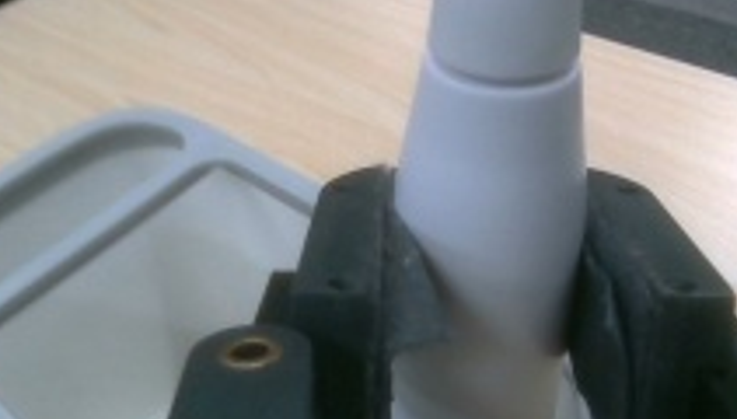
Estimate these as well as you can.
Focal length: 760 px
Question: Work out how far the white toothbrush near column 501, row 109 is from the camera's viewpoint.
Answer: 0.079 m.

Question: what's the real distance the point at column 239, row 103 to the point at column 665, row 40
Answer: 1.275 m.

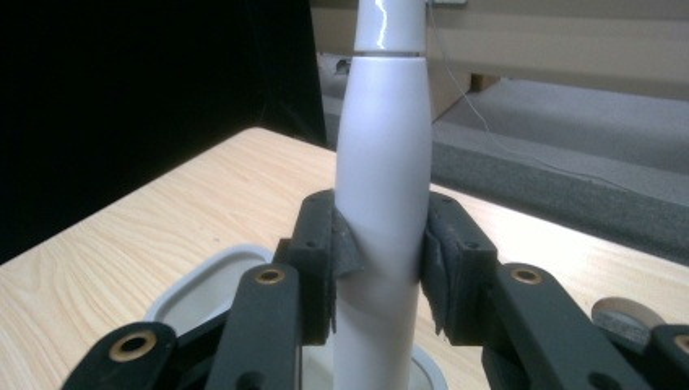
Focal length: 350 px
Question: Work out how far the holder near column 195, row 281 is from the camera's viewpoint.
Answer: 0.203 m.

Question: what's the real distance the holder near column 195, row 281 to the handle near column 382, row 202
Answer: 0.159 m.

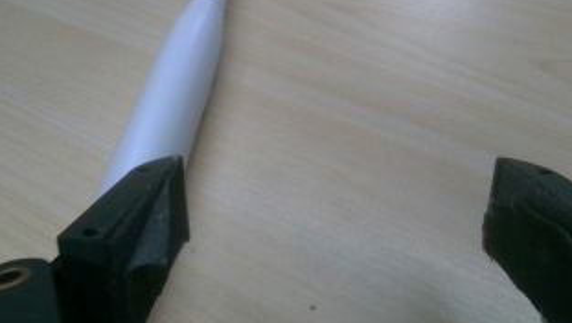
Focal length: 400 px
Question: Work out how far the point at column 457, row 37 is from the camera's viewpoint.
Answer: 0.178 m.

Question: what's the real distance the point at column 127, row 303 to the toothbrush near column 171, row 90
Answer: 0.101 m.

